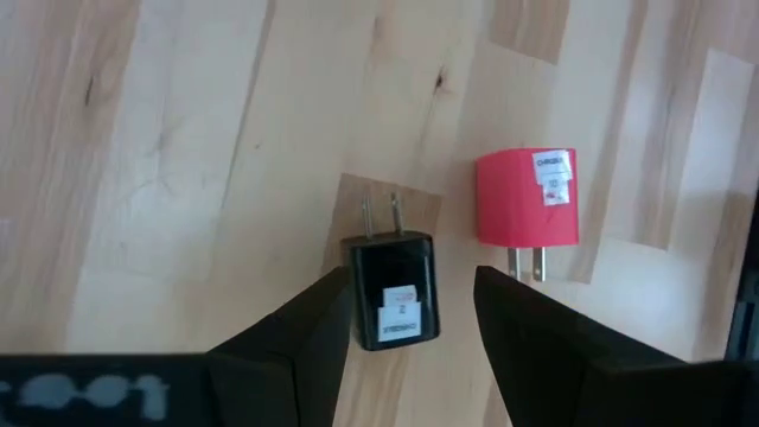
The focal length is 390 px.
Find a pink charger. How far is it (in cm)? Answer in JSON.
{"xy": [528, 197], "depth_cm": 14.7}
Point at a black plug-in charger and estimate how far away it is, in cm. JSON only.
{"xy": [391, 291], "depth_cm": 13.6}
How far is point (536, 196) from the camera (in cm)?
14.7
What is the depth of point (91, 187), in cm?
14.1
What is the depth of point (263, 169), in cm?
15.6
